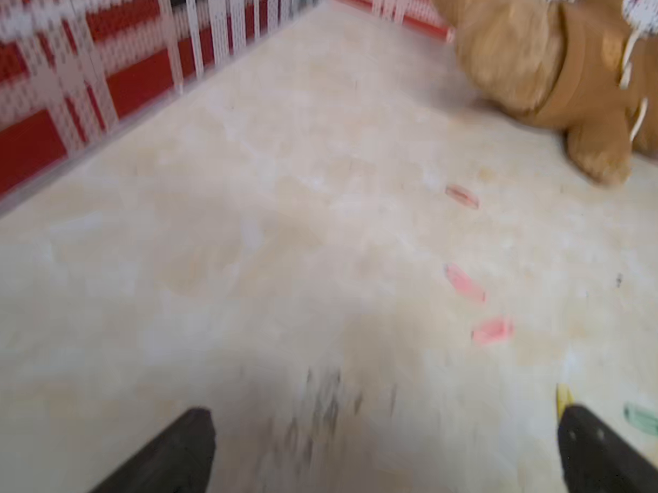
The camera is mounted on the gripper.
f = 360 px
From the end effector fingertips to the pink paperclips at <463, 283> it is 14.3 cm.
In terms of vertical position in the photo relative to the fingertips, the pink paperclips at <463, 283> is further up.
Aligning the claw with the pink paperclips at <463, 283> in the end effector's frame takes 5.0 cm to the right and 4.9 cm down.
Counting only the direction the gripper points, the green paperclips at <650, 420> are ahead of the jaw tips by 6.7 cm.
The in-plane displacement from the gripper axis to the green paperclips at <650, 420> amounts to 14.4 cm to the right and 9.2 cm down.
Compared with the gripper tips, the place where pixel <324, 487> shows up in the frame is lower.
